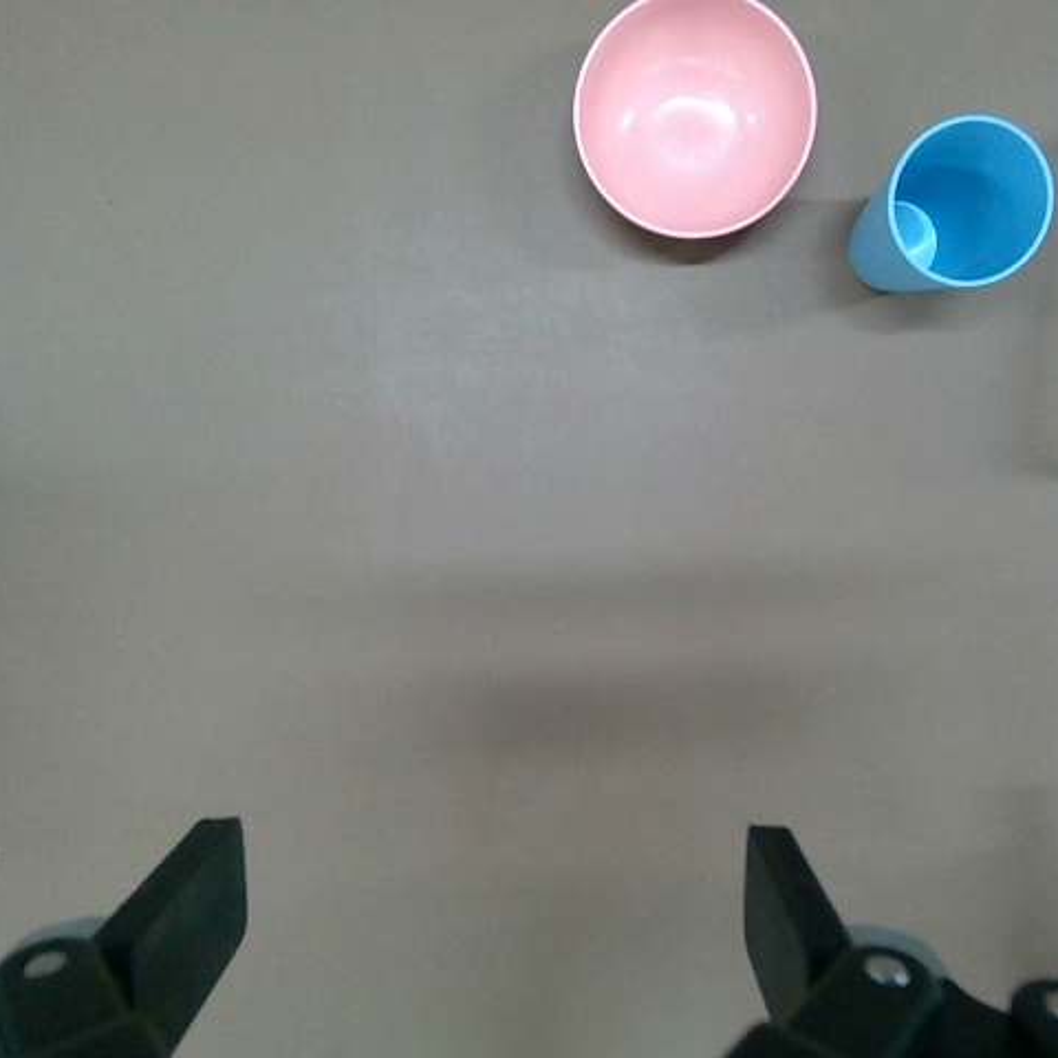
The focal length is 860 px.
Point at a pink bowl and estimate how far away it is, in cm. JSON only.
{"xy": [697, 115], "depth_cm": 51.2}
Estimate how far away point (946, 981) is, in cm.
10.4
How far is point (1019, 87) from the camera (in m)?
0.520
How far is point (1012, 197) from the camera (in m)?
0.451
